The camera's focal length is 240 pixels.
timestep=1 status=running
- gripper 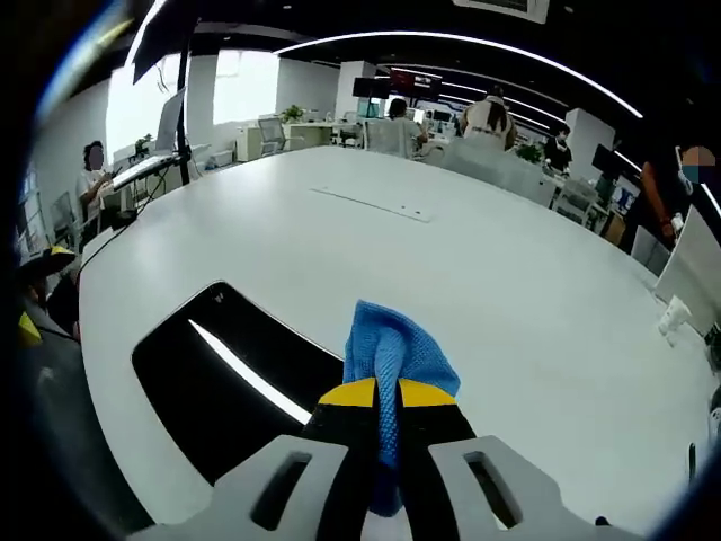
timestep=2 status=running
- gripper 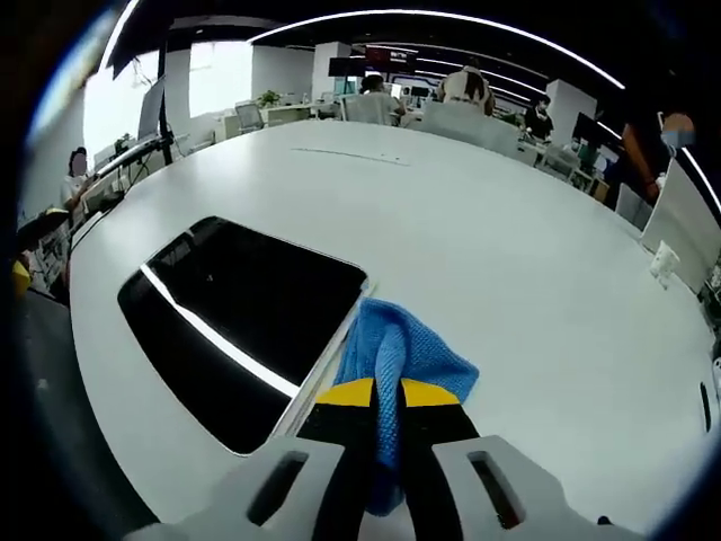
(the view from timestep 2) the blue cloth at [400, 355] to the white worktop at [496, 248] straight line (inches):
7.3
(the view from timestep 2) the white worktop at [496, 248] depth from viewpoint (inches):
9.3
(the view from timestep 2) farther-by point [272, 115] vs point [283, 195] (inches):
110.9
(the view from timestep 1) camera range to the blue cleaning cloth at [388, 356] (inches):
4.5
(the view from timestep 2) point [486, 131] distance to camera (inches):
33.5
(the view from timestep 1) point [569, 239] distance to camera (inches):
20.8
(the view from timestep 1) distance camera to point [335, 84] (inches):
203.3
